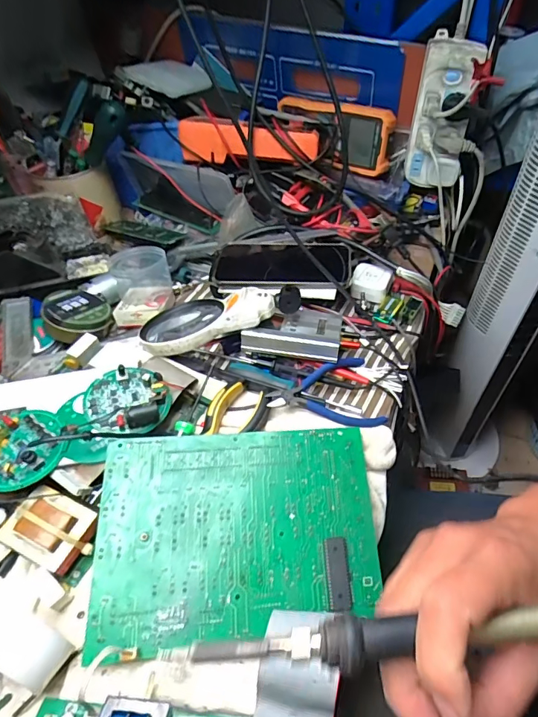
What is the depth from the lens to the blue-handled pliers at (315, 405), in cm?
45.6
